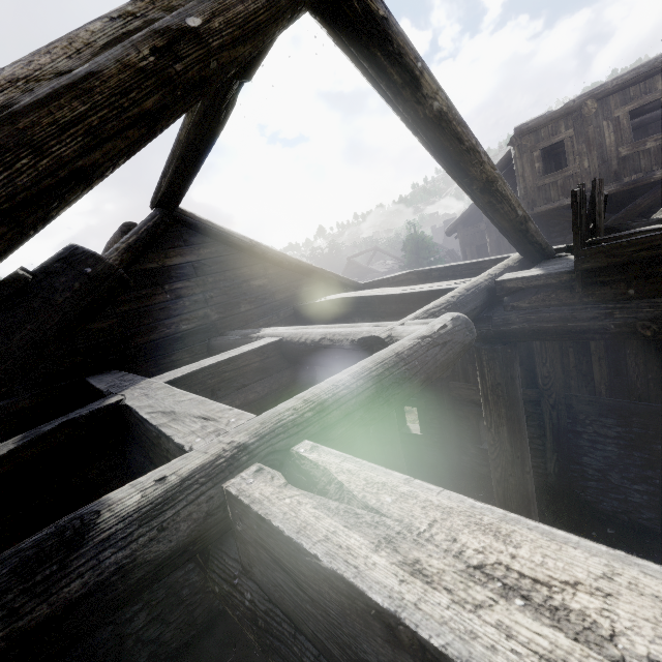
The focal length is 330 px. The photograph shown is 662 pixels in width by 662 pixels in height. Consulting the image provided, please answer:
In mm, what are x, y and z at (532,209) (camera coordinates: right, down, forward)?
(7455, -4504, 12266)

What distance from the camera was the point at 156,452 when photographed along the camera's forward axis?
2234 millimetres

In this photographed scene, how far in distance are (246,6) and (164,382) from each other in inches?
118

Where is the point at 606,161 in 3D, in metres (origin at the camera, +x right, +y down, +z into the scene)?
(8.89, -5.46, 10.68)

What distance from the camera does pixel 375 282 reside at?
28.6 feet

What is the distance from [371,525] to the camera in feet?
3.10

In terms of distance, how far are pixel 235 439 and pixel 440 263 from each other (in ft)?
91.3

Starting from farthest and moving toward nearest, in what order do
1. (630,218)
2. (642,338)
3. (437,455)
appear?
(630,218) > (437,455) > (642,338)

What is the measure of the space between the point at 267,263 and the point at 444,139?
186 inches

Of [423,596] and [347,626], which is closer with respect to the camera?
[423,596]

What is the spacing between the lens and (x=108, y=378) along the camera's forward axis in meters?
4.27

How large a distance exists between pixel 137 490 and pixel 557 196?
14.8 metres

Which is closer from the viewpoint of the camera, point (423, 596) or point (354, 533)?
point (423, 596)

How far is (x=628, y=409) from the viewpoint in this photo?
592 cm

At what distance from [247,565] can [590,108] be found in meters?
15.0

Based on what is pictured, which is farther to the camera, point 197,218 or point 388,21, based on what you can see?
point 197,218

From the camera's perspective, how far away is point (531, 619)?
647 mm

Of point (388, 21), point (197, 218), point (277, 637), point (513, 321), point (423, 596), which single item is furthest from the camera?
point (197, 218)

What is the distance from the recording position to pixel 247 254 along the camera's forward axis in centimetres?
709

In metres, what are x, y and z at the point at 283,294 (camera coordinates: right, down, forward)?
(-1.08, -0.84, 7.59)

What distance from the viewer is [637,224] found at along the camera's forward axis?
162 inches

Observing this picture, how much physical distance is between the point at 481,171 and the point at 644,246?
178 centimetres

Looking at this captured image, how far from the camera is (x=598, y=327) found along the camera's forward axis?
11.7 feet
